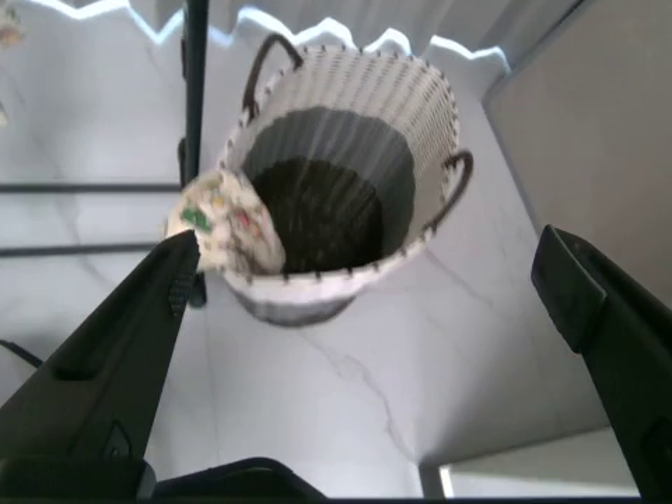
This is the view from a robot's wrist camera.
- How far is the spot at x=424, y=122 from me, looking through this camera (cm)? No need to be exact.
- roughly 87 centimeters
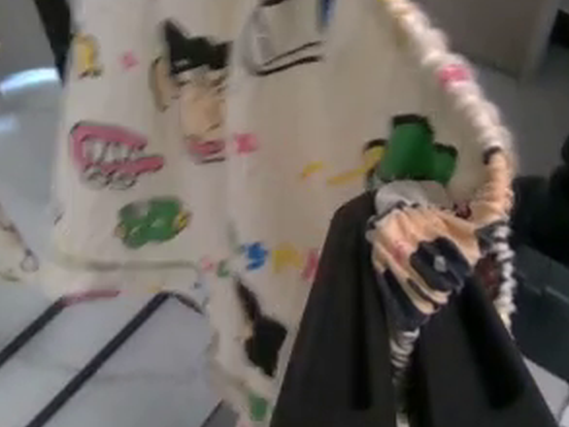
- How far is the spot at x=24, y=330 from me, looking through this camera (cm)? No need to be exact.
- roughly 116 centimeters
